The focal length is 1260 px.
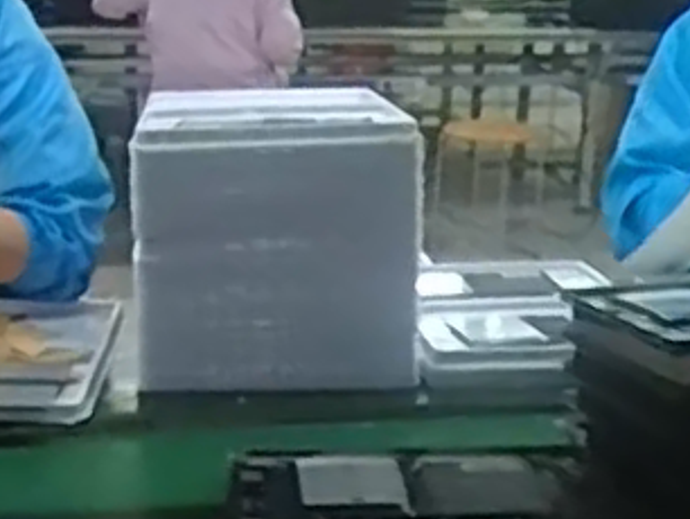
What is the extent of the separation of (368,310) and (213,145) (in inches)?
7.66

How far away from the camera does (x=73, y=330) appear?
124.6 centimetres

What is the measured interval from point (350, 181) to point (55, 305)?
0.39m

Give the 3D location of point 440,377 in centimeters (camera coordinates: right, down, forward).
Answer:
(8.0, 10.0, 107.4)

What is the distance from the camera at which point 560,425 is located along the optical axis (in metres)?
0.98

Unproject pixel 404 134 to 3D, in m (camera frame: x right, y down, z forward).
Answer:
(0.049, -0.104, 1.056)

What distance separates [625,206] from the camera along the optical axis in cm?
152.3

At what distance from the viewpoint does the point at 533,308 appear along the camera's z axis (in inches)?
48.65

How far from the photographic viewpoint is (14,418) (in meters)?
0.97

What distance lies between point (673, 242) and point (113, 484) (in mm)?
664

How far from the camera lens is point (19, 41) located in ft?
4.12

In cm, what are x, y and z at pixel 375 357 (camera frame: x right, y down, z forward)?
(2.5, 8.3, 107.8)

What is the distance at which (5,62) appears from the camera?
1.26 meters

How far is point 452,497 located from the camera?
33.62 inches

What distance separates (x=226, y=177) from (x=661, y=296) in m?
0.35

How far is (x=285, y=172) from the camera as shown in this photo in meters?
1.03
